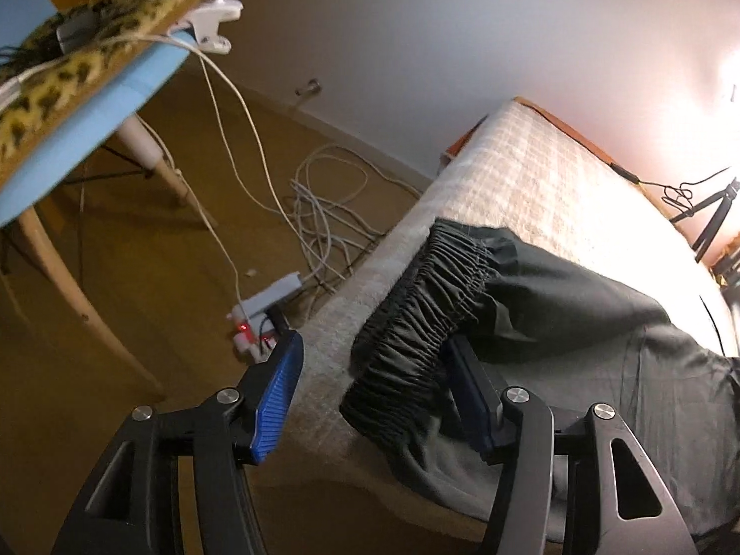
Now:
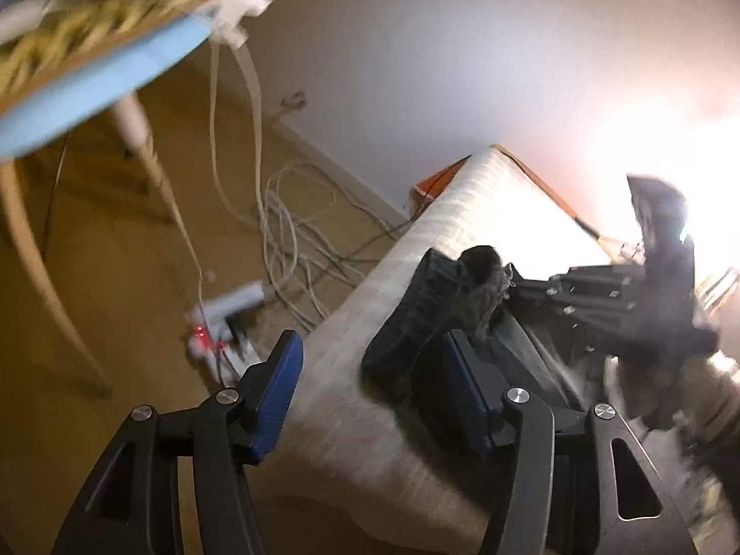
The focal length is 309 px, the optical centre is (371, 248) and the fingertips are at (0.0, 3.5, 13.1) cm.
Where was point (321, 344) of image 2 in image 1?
[313, 333]
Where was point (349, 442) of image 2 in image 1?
[342, 426]
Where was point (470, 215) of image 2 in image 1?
[484, 175]
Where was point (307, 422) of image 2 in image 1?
[301, 411]
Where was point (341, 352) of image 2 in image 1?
[334, 338]
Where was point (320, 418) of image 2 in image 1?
[312, 406]
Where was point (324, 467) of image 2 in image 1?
[318, 451]
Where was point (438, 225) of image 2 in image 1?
[447, 191]
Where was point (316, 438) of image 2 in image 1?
[309, 425]
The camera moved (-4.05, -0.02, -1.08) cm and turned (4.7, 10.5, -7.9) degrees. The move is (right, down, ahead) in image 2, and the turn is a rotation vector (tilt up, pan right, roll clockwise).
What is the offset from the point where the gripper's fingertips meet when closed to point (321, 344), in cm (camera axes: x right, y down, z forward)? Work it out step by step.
Same point in image 1: (313, 333)
Lens distortion: small
Without the rotation = (313, 333) rotated by (-4.7, -10.5, 7.9) degrees = (235, 353)
Shift in x = 235 - 321 = -86 px
Pixels from centre = 235 - 371 = -136 px
Depth = (focal length * move right - pixels from centre * move ahead) / shift = (309 * (-4.05) - (-136) * (-1.08)) / (-86) = (-1251.45 - 146.88) / (-86) = -1398.33 / (-86) = 16.3 cm
Right of the camera ~ -2.8 cm
Down from the camera ~ 5.3 cm
Offset = (right, down, depth) - fingertips = (-2.8, 5.3, 16.3) - (0.0, 3.5, 13.1) = (-2.8, 1.8, 3.2) cm
Between the fingers? no
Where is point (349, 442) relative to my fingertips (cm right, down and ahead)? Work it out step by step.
Same point in image 1: (342, 426)
Lens distortion: significant, but it mostly cancels in the depth
Without the rotation = (342, 426) rotated by (-4.7, -10.5, 7.9) degrees = (251, 460)
Shift in x = 251 - 349 = -98 px
Pixels from centre = 251 - 371 = -120 px
Depth = (focal length * move right - pixels from centre * move ahead) / shift = (309 * (-4.05) - (-120) * (-1.08)) / (-98) = (-1251.45 - 129.6) / (-98) = -1381.05 / (-98) = 14.1 cm
Right of the camera ~ -1.2 cm
Down from the camera ~ 10.3 cm
Offset = (right, down, depth) - fingertips = (-1.2, 10.3, 14.1) - (0.0, 3.5, 13.1) = (-1.2, 6.8, 1.0) cm
Between the fingers? no
